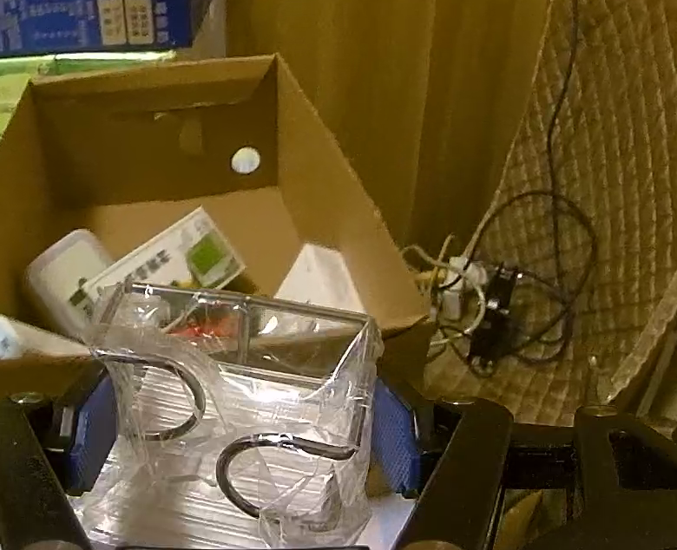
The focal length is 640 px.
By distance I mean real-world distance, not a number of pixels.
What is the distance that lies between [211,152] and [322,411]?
442mm

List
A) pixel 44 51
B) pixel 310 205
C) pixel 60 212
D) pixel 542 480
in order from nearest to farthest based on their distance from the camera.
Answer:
pixel 542 480, pixel 310 205, pixel 60 212, pixel 44 51

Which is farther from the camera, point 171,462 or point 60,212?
point 60,212

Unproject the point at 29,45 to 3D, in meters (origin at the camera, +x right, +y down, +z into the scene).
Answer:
(-0.313, -0.235, 0.585)

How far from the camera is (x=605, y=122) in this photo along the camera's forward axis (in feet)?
2.422

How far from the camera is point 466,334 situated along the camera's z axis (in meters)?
0.902

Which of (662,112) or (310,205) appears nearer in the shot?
(310,205)

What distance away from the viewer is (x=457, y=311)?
3.008ft

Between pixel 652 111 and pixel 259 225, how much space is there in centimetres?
46.0

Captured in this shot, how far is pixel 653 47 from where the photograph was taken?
64.2cm

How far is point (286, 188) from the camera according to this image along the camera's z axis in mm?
553

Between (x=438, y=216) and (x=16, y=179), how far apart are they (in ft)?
2.639

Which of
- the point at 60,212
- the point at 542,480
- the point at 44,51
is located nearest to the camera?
the point at 542,480

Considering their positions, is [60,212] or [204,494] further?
[60,212]

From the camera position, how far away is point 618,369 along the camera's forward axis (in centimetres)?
71.5

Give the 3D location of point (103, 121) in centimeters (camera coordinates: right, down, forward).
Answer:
(-19.1, -12.5, 49.8)

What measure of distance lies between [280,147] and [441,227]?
615 mm

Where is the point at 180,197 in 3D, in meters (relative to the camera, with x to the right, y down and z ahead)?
(-0.139, -0.068, 0.562)

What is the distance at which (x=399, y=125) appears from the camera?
974 millimetres

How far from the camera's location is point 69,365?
23.3cm

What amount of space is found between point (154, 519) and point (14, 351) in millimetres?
159

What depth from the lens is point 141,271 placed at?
400 millimetres

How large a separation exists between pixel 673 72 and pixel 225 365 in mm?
662
